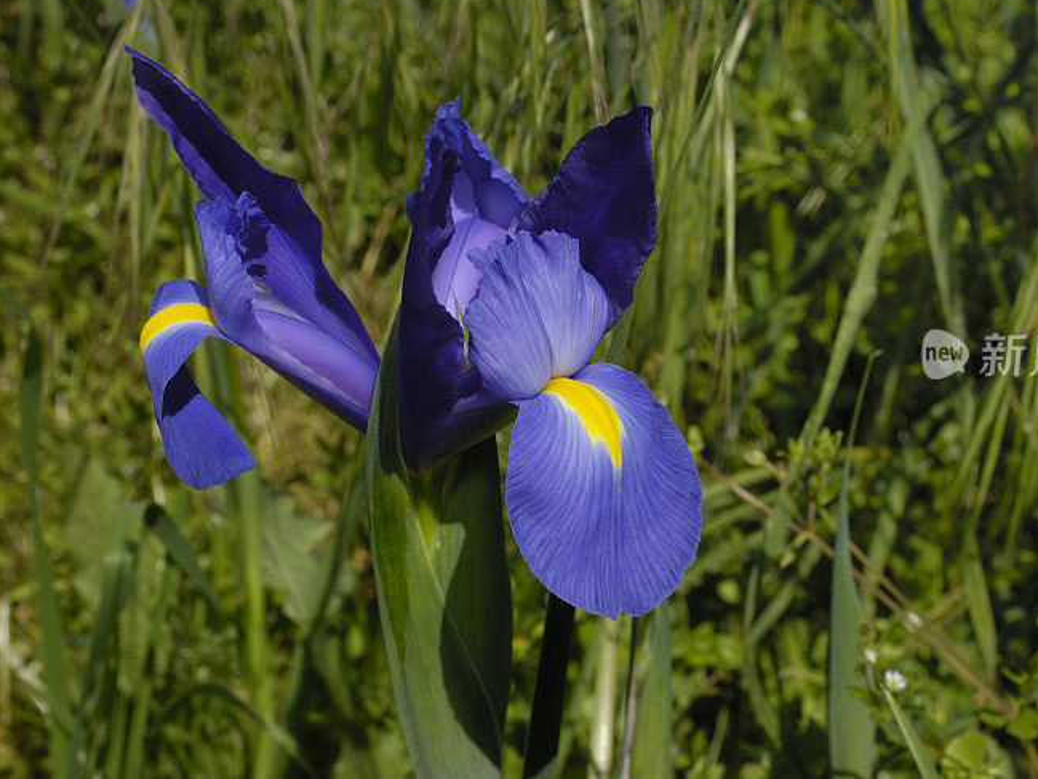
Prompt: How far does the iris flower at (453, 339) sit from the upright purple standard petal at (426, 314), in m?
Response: Approximately 0.006 meters

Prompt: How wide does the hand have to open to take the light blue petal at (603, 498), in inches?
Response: Approximately 1.1 inches

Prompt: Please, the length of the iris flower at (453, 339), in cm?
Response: Approximately 10.3 centimeters

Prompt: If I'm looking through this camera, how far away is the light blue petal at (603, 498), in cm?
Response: Approximately 20.4 centimeters

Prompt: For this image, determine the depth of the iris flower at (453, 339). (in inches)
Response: Approximately 8.6 inches

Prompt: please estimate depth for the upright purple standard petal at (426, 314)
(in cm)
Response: Approximately 21.8 centimeters

